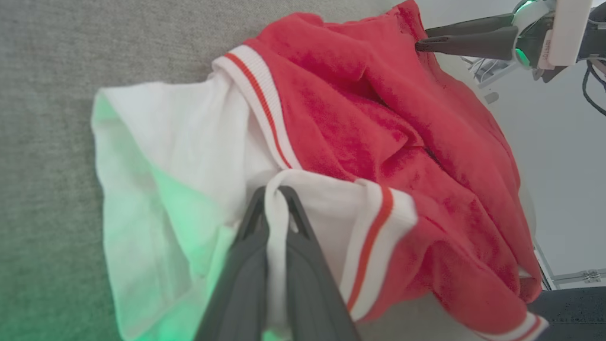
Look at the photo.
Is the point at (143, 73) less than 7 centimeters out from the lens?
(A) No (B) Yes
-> A
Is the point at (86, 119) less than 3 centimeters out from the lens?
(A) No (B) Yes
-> A
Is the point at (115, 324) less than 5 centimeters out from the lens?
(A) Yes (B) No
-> B
